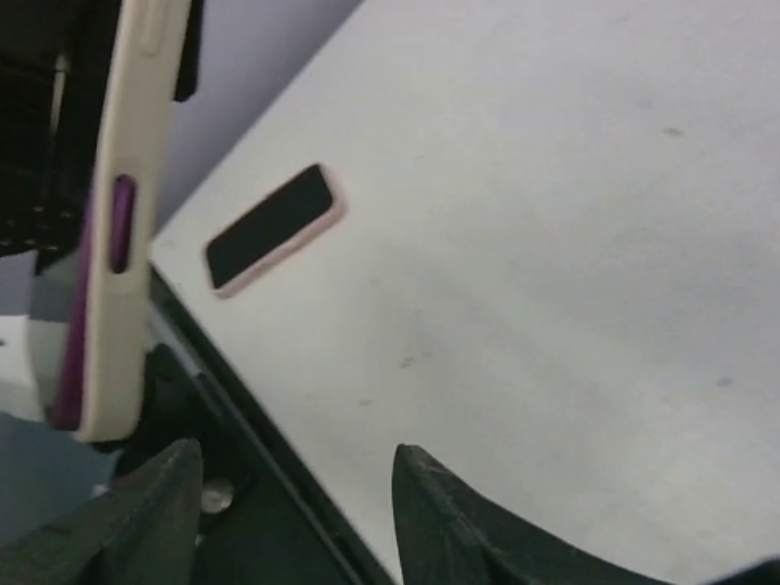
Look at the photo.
1. The phone at (307, 204) — real length?
14.6 cm
